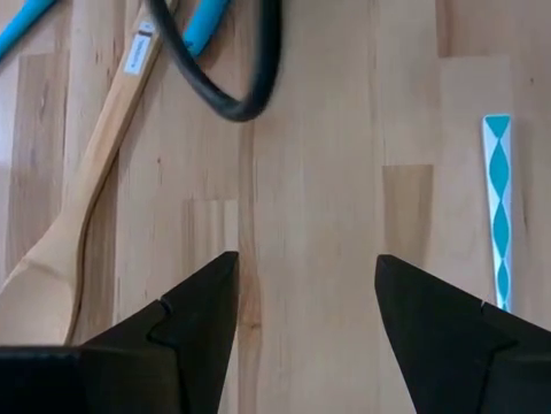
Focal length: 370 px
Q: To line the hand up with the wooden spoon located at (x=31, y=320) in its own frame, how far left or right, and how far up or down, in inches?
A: 7.0 in to the left / 4.1 in down.
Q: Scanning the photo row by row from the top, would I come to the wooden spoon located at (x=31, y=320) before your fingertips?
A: No.
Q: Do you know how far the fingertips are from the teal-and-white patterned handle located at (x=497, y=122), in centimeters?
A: Approx. 18.1 cm.
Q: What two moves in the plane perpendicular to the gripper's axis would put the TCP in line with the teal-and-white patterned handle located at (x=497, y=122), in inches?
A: 4.9 in to the right / 1.2 in up.
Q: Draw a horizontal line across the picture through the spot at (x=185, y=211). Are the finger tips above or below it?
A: Below.
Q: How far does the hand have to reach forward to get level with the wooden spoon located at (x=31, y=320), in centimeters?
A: Approx. 11.7 cm.
